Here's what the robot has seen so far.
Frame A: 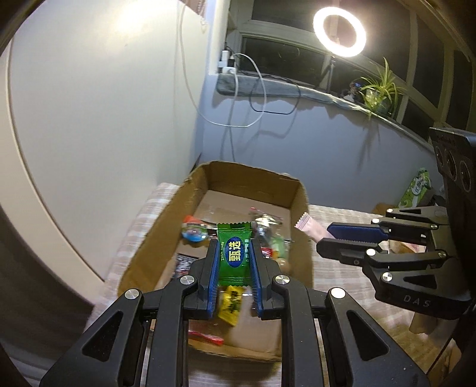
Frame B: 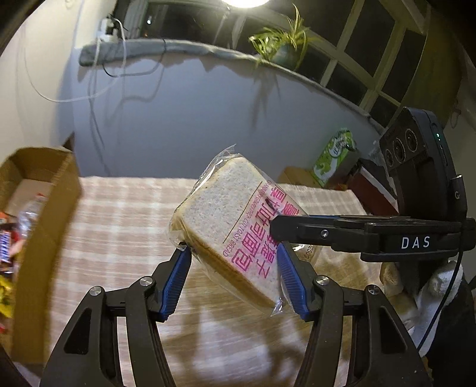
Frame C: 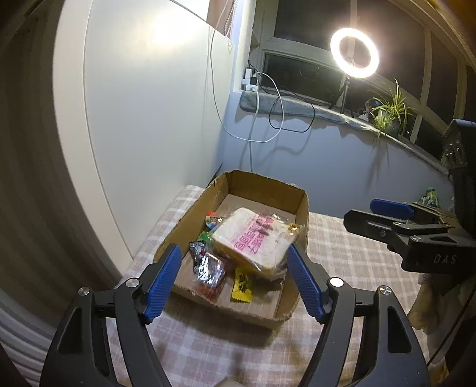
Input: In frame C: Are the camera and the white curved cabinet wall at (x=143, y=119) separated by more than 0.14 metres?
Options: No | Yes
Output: Yes
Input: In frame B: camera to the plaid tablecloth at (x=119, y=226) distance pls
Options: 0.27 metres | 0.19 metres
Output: 0.19 metres
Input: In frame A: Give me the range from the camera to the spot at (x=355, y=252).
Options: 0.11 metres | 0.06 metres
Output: 0.11 metres
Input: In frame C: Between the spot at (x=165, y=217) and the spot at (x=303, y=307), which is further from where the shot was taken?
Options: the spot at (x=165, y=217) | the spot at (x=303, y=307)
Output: the spot at (x=165, y=217)
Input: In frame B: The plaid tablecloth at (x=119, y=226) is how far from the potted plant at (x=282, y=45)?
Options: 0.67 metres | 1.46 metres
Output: 0.67 metres
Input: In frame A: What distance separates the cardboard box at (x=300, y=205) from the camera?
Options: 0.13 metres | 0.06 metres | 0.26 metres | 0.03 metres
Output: 0.26 metres
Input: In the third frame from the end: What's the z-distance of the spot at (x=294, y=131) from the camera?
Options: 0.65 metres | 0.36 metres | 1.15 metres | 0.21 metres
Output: 0.65 metres
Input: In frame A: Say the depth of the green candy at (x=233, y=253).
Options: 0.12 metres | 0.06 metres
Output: 0.12 metres
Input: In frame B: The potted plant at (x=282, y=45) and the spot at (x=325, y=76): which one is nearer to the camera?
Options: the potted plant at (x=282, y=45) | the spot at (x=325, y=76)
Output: the potted plant at (x=282, y=45)
